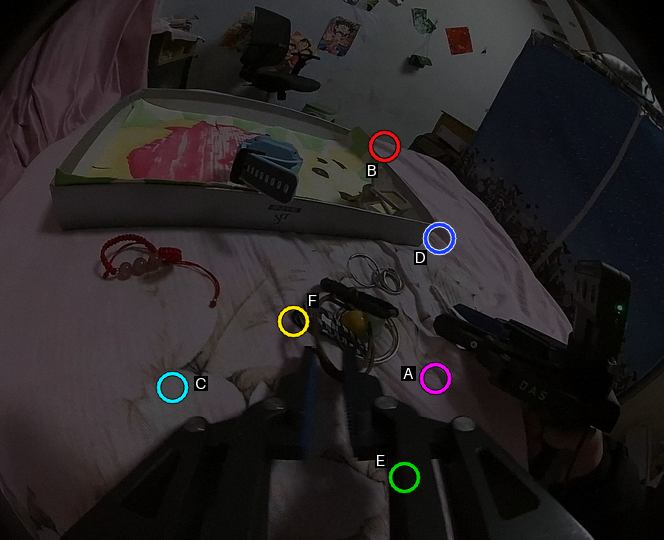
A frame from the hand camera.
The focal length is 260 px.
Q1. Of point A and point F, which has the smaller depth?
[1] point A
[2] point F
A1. 2

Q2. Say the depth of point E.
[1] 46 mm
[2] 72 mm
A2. 1

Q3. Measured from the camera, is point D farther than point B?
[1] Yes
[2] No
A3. 2

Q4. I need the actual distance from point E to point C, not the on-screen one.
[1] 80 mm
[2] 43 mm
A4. 1

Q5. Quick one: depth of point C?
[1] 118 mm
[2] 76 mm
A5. 2

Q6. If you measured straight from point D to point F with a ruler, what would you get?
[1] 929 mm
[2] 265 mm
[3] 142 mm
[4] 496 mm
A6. 2

